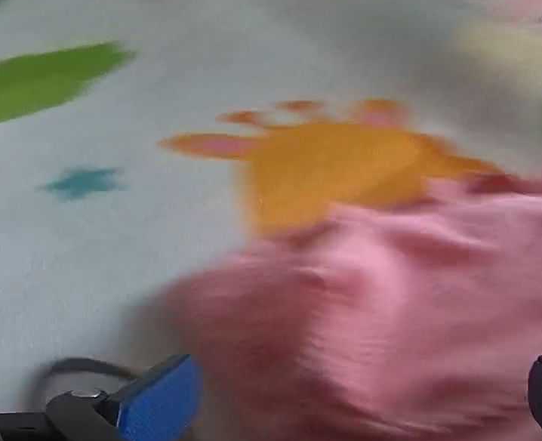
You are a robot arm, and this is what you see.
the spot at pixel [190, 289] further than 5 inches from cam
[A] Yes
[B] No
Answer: A
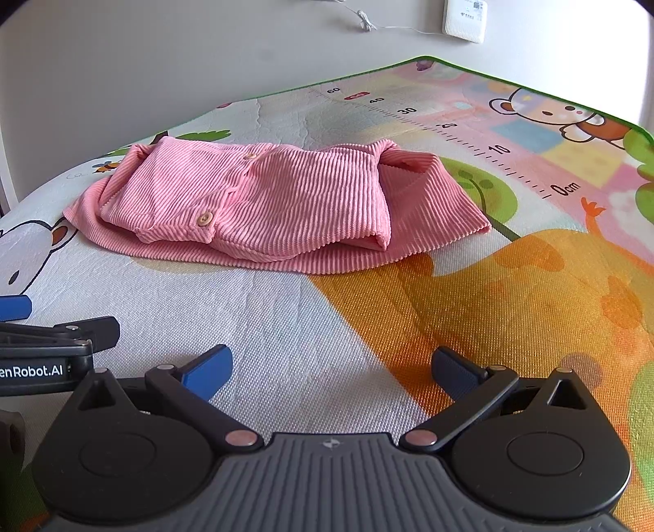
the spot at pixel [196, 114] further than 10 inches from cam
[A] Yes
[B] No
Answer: A
